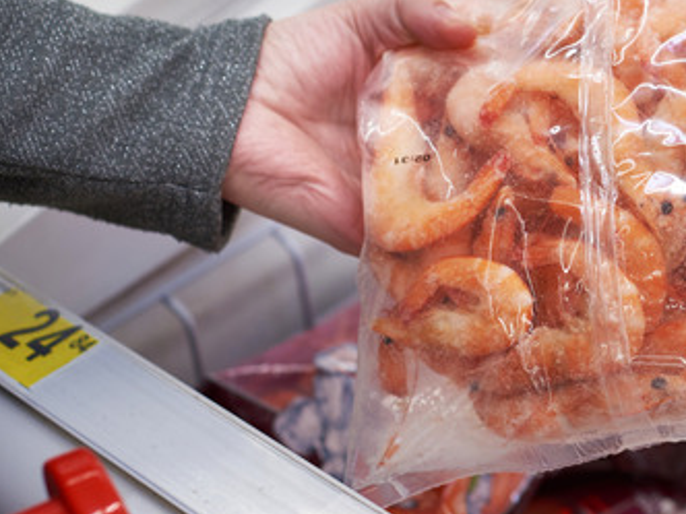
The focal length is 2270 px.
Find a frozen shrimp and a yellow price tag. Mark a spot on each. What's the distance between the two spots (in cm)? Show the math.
Frozen shrimp: at (410, 180), depth: about 95.8 cm
Yellow price tag: at (21, 337), depth: about 99.8 cm
Gap in the image plane: about 18.8 cm
Depth gap = 99.8 - 95.8 = 4.0 cm
Total distance = sqrt(gap in the image plane^2 + depth gap^2) = sqrt(18.8^2 + 4.0^2) = 19.2 cm
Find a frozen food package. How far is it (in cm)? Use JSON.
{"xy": [660, 184], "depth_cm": 92.5}
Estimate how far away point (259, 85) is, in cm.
104.5
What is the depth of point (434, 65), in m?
0.990
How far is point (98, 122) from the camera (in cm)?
98.9
